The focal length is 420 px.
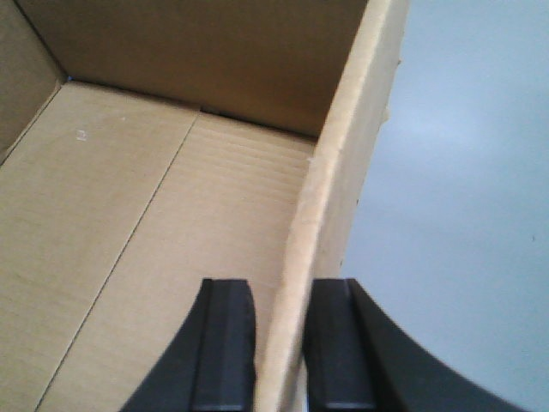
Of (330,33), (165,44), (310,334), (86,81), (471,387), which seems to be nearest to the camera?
(471,387)

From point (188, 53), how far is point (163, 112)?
76 millimetres

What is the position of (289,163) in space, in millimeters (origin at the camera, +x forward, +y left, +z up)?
(339, -12, 23)

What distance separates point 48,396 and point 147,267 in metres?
0.095

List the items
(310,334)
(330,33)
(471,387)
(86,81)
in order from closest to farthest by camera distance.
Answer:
(471,387), (310,334), (330,33), (86,81)

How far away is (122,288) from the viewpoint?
29.3 cm

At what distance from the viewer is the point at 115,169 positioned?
342mm

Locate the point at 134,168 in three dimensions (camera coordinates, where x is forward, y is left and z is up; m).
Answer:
(0.341, 0.112, 0.019)

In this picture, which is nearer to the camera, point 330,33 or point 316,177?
point 316,177

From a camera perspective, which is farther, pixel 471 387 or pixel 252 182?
pixel 252 182

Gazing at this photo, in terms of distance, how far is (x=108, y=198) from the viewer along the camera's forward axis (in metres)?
0.329

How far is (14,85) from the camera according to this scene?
13.72 inches

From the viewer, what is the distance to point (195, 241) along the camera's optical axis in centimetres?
30.7

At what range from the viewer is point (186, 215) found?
0.317m

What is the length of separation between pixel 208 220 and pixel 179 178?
0.044m

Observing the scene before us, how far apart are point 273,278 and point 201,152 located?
0.120 m

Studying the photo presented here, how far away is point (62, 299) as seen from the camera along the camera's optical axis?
0.295m

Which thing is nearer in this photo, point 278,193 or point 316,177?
point 316,177

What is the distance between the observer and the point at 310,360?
0.086m

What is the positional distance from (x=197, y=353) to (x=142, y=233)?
24.2 cm

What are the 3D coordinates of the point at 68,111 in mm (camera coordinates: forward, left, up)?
(369, 178, 70)

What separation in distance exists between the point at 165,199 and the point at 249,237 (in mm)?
71

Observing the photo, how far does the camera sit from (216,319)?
9.3 cm
